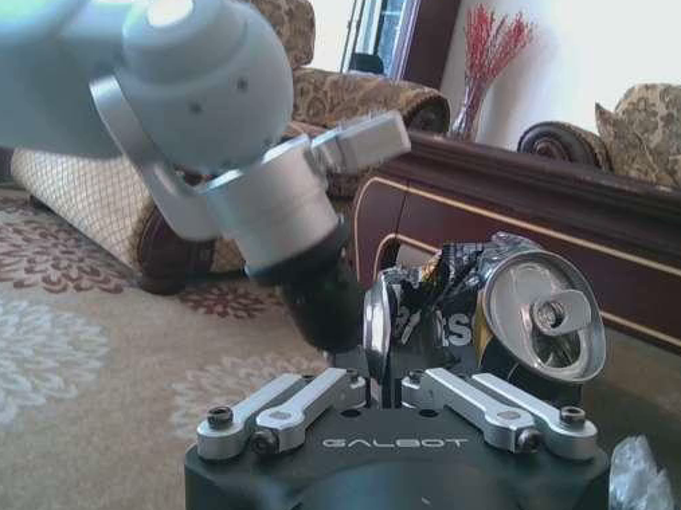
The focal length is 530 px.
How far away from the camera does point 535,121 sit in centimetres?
290.4

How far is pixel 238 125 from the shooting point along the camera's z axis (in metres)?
0.27

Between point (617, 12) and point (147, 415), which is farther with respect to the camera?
point (617, 12)

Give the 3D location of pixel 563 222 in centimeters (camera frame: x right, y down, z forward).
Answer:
(33.9, -5.0, 79.0)

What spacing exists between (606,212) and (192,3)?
66.8 centimetres

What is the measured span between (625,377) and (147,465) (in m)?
1.25

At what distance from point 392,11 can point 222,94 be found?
324.7cm

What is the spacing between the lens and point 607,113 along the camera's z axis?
6.464ft

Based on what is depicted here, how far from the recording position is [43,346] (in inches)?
37.59

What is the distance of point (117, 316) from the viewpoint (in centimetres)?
113.8

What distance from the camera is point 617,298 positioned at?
74.9 cm

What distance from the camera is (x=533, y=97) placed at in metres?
2.91

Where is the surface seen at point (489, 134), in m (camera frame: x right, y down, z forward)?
(0.888, -0.717, 3.096)

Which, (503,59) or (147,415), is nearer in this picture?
(147,415)

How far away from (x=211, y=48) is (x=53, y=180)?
1496 millimetres

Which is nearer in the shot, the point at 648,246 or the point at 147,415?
the point at 648,246

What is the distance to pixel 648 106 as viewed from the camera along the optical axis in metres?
2.25
